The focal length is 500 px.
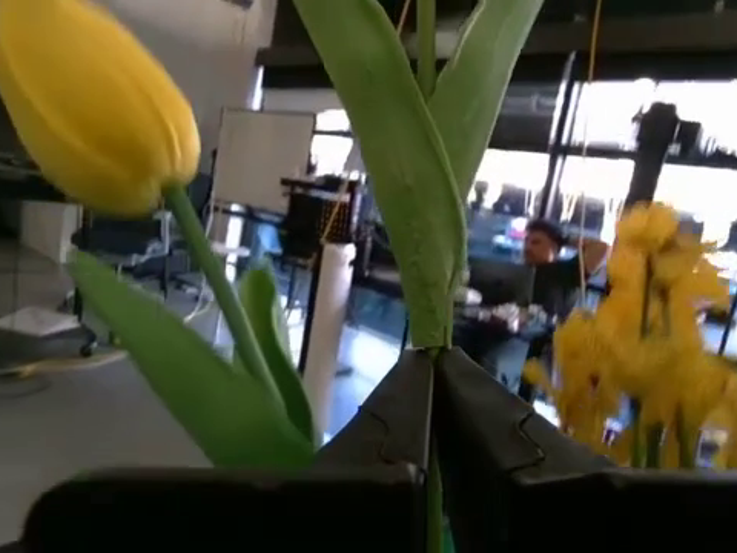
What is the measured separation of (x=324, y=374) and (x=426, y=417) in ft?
7.413

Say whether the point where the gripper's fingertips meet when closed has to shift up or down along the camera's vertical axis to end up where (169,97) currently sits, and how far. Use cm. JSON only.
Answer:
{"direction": "up", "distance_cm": 6.4}

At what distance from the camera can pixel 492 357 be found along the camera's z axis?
2282 millimetres

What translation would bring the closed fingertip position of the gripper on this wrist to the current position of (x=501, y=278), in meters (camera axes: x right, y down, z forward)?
(0.627, -0.008, 2.258)

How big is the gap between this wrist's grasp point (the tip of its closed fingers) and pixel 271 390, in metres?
0.038

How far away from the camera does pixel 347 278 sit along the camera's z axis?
221.1cm

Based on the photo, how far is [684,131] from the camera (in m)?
0.859

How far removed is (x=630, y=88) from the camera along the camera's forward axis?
2.676 meters

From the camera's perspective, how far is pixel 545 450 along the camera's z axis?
0.195ft

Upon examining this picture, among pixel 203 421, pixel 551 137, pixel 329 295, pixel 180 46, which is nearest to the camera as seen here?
pixel 203 421

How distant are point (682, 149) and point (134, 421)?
8.123ft

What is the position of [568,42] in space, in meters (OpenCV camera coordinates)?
(1.174, -1.368, 2.848)

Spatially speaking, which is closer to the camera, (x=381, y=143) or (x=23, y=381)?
(x=381, y=143)

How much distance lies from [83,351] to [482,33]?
3447mm

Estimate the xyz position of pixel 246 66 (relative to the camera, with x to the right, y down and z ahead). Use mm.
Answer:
(-1027, -1774, 4256)

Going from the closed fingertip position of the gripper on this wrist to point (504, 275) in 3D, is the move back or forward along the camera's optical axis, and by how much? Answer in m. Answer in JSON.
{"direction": "forward", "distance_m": 2.263}

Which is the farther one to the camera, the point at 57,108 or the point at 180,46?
the point at 180,46

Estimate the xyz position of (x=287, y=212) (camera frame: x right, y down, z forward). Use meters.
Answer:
(-0.426, -0.339, 2.683)

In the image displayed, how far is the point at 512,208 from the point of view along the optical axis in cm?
312.8

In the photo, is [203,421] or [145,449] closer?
[203,421]

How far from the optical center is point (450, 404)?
0.081m

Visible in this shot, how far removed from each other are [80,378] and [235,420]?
312.5 cm

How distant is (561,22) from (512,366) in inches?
81.90

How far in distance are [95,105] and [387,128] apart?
65mm

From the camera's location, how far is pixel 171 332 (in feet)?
0.361

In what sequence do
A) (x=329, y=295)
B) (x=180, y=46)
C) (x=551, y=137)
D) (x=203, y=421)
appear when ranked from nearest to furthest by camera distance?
(x=203, y=421)
(x=329, y=295)
(x=551, y=137)
(x=180, y=46)

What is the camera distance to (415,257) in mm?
108
